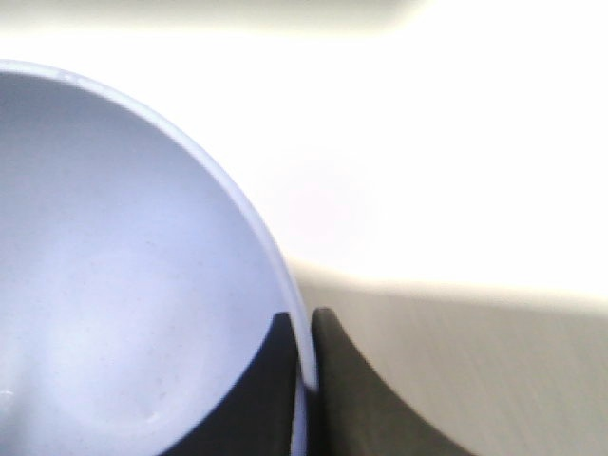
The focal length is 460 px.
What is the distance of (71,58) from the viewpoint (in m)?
0.350

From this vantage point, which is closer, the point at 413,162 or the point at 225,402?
the point at 225,402

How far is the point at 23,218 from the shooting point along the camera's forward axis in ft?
0.526

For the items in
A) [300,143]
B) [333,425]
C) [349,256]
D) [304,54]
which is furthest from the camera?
[349,256]

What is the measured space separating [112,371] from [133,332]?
0.051ft

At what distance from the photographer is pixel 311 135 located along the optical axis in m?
0.385

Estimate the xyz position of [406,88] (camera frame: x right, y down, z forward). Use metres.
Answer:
(0.075, -0.098, 0.354)

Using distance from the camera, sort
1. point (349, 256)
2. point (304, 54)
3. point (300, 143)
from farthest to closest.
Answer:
point (349, 256) > point (300, 143) > point (304, 54)

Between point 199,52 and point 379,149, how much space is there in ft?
0.530

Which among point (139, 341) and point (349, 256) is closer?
point (139, 341)

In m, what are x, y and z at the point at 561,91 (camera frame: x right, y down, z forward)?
(0.191, -0.095, 0.352)

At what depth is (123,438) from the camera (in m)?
0.162

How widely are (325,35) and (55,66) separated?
0.204 meters

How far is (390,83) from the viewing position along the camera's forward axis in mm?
352

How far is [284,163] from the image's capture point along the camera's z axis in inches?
15.92

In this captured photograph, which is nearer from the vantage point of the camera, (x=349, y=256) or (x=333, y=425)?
(x=333, y=425)

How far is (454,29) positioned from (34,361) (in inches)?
12.46

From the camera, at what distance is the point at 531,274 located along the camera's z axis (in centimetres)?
45.3

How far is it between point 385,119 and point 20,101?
27.9 cm

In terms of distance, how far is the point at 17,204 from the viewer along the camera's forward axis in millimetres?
158

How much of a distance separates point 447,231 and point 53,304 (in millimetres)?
368

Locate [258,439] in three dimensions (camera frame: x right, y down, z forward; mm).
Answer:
(-7, 30, 64)

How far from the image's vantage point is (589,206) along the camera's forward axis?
42.9 centimetres
